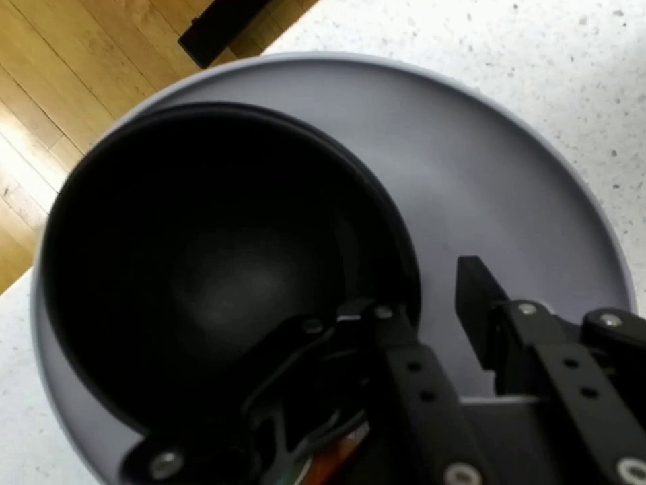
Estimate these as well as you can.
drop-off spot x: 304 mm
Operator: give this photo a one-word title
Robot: dishes
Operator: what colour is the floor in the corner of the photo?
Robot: yellowish wood brown
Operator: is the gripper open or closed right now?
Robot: the gripper looks open, with a gap between its fingers.
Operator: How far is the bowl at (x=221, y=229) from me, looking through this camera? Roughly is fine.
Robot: approximately 20 centimeters
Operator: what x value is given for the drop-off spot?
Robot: the drop-off spot's x value is 304 mm.
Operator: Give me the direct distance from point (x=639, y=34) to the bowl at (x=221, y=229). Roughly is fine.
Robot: approximately 18 centimeters
